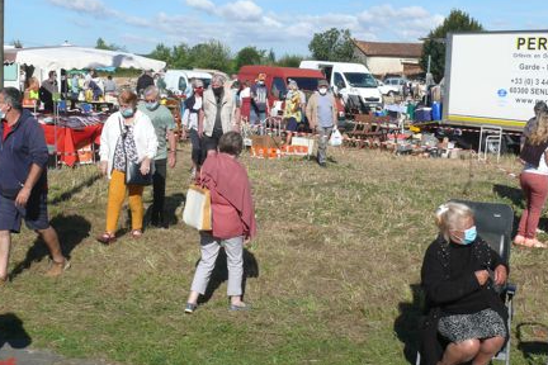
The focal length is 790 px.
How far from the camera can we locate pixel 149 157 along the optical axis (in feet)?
28.7

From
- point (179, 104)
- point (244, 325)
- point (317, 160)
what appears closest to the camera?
point (244, 325)

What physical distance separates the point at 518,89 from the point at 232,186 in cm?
1482

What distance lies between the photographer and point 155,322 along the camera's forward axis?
6652 millimetres

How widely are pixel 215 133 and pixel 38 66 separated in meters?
13.9

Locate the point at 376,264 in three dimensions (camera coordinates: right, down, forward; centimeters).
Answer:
(108, 87, 841)

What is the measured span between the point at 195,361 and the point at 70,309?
1.74 meters

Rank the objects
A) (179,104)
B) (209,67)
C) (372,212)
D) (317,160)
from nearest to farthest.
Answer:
(372,212), (317,160), (179,104), (209,67)

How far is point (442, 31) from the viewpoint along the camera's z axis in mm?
74979

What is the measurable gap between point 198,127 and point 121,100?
3.09 meters

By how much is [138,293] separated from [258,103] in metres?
16.7

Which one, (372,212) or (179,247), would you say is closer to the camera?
(179,247)

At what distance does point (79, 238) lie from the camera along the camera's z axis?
9.44 metres

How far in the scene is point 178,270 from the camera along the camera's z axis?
26.8 feet

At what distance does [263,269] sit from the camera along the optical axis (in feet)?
26.8

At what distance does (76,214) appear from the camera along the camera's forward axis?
1046 cm

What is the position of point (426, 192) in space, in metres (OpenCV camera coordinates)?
(2.50, 0.15, 12.89)

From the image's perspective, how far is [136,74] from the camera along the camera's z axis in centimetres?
6121

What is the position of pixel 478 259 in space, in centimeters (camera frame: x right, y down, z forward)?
(143, 54, 552)

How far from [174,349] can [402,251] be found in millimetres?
3695

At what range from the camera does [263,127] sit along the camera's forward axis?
21282 mm

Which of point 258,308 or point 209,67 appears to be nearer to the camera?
point 258,308

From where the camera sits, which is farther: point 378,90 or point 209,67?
point 209,67
